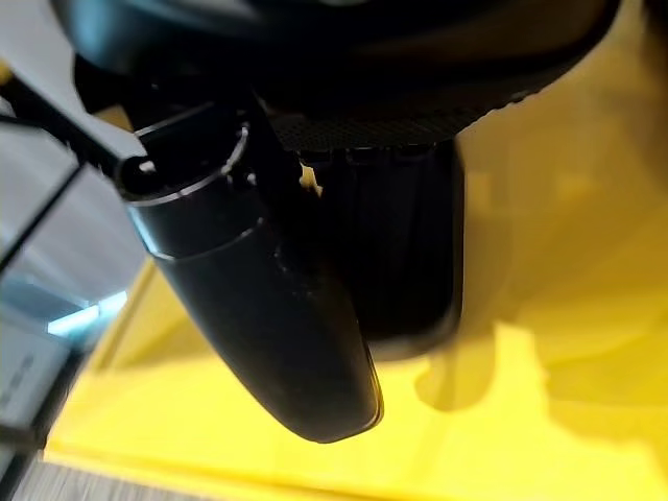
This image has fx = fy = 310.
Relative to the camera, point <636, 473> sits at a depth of 14.3 cm.
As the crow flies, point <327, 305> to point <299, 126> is 3.7 cm.
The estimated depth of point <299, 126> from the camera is 6.2 cm.
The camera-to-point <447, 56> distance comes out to 4.6 cm.
